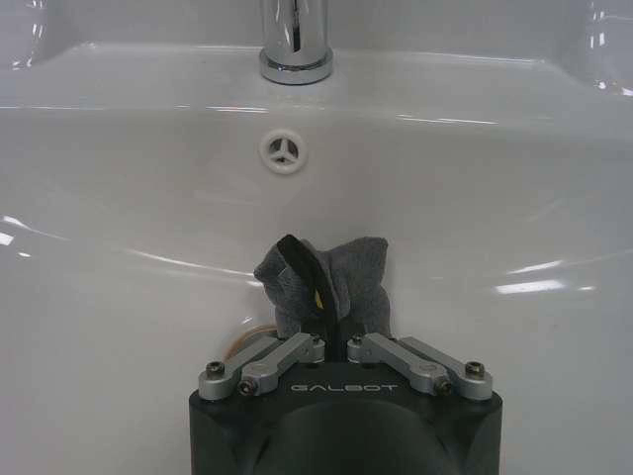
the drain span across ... 1.2 in
